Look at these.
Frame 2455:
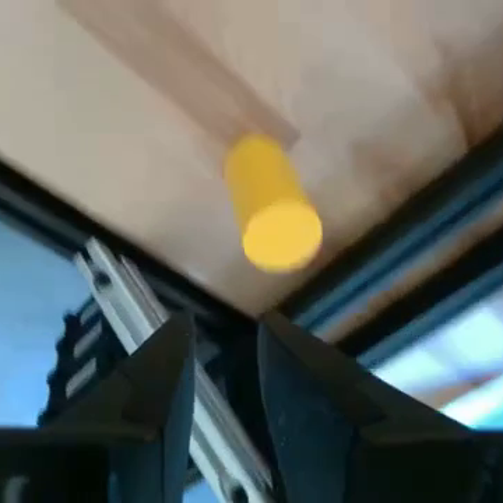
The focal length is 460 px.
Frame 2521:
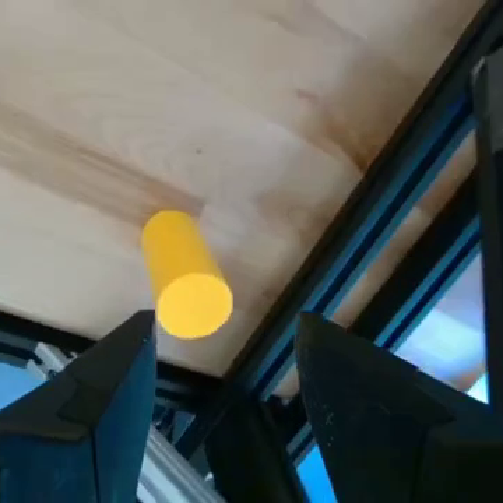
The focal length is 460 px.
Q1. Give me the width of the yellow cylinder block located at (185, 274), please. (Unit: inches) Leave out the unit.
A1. 1.0

